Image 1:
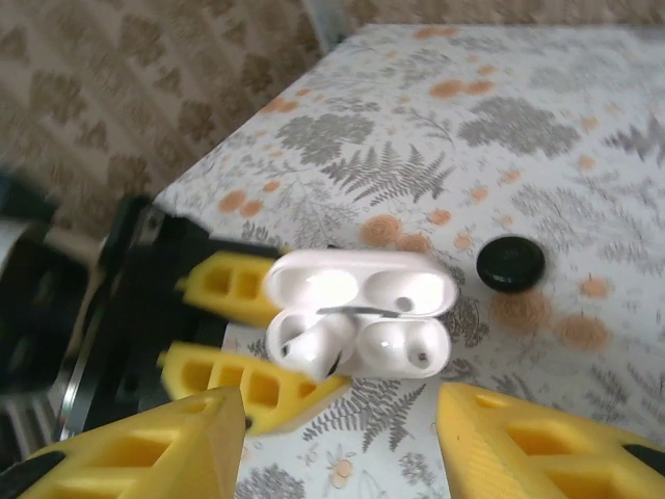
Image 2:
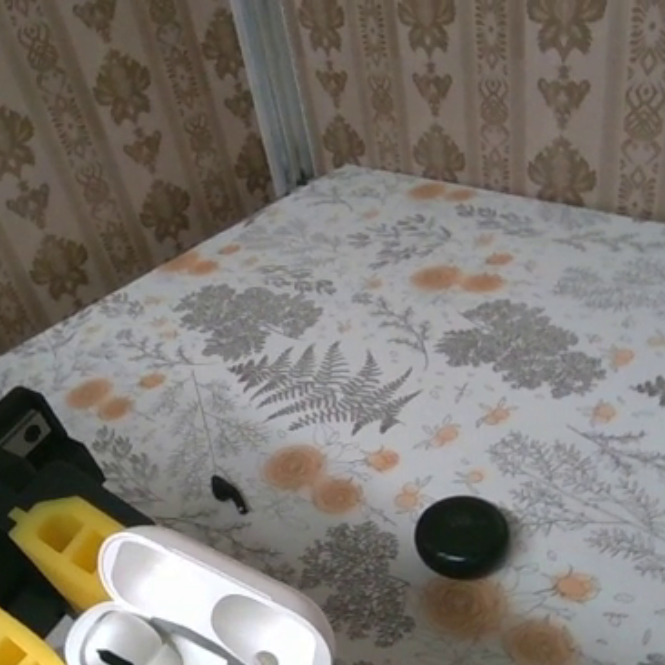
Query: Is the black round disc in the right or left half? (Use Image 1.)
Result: right
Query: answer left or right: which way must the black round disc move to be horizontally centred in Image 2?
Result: left
